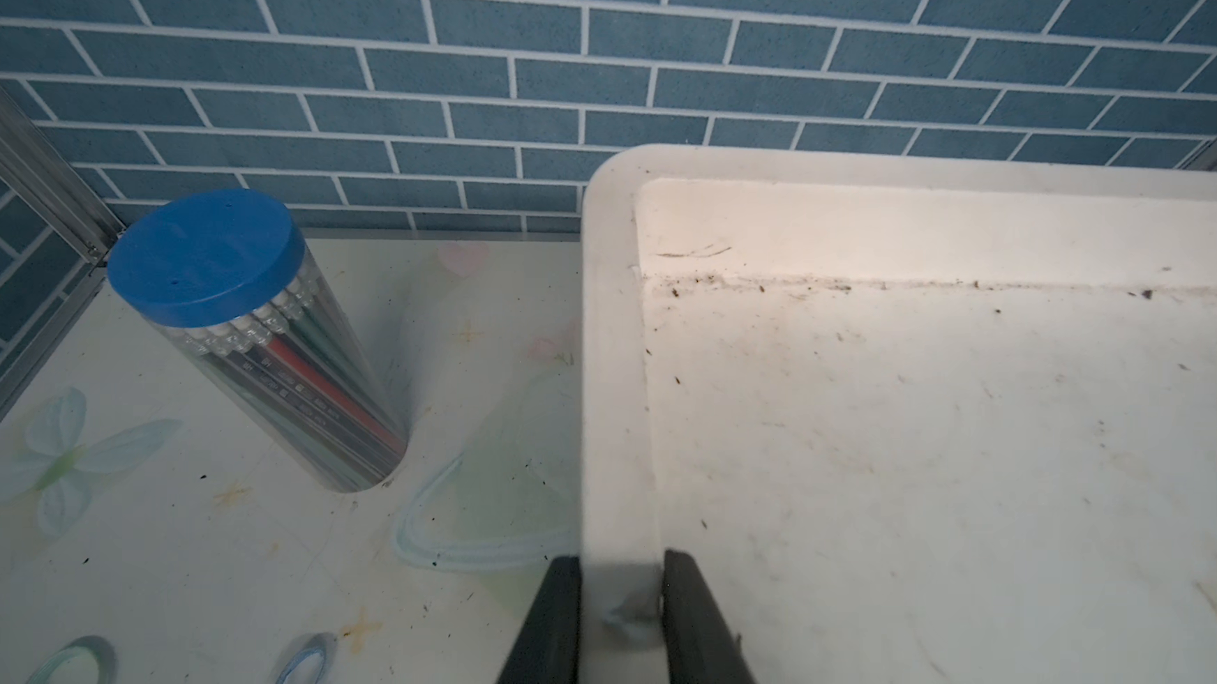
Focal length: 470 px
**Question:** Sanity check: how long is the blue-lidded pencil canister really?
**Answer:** 202 millimetres

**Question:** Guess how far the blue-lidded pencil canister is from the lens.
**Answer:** 197 millimetres

